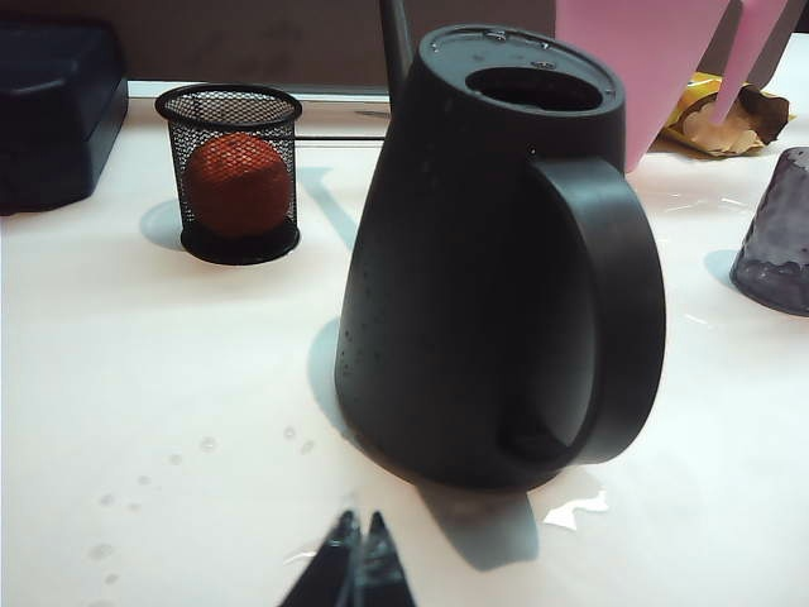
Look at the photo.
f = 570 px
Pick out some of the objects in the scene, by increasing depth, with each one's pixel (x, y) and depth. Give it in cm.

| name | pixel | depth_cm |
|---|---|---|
| black watering can | [502, 325] | 20.8 |
| black mesh cup | [233, 146] | 34.9 |
| red ball | [237, 185] | 35.8 |
| black case | [63, 86] | 39.8 |
| pink plastic pitcher | [655, 47] | 51.8 |
| yellow snack bag | [756, 118] | 69.9 |

